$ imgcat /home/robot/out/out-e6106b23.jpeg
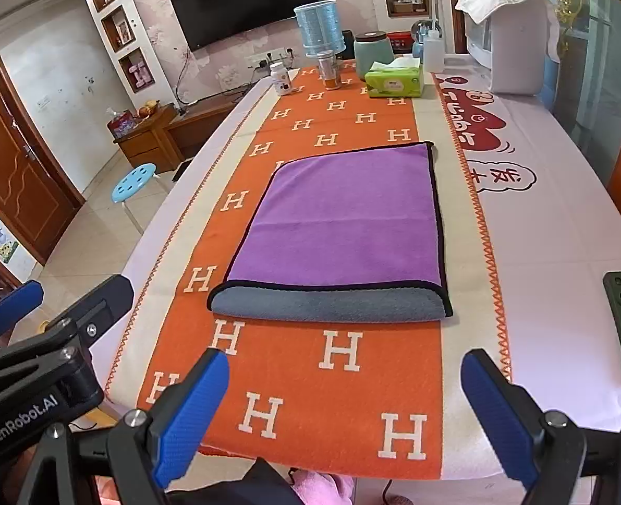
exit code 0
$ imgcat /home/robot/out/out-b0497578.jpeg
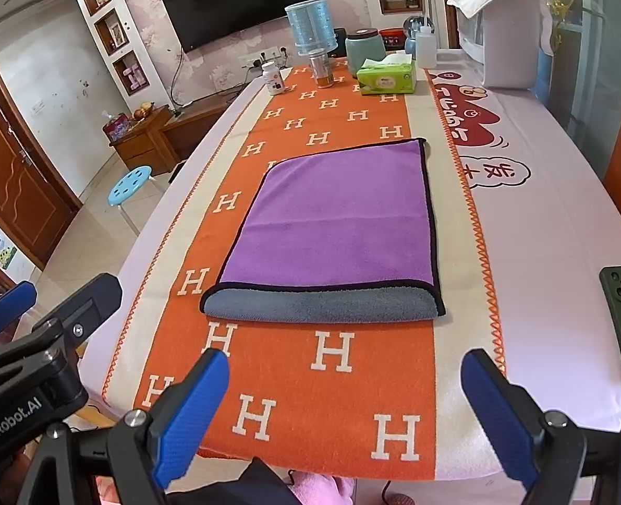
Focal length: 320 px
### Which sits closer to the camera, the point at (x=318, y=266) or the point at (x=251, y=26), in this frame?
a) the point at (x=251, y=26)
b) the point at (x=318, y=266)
b) the point at (x=318, y=266)

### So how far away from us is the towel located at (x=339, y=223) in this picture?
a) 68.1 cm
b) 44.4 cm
b) 44.4 cm

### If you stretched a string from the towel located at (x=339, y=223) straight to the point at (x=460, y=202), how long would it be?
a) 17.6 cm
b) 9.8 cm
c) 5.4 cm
a) 17.6 cm

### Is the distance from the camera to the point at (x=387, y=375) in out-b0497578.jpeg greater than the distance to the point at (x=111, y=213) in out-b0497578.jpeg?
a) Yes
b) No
b) No

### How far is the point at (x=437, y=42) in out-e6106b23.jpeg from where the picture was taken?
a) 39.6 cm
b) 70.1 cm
b) 70.1 cm

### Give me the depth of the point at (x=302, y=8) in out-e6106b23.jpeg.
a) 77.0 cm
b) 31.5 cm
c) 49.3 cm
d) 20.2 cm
a) 77.0 cm

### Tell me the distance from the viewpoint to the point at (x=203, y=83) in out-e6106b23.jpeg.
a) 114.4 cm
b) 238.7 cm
b) 238.7 cm

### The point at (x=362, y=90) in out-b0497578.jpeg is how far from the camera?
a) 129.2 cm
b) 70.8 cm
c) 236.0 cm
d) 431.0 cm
b) 70.8 cm

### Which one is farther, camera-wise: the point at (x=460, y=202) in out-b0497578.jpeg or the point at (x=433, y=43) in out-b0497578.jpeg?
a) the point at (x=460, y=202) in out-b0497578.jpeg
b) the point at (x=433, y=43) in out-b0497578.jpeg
b) the point at (x=433, y=43) in out-b0497578.jpeg

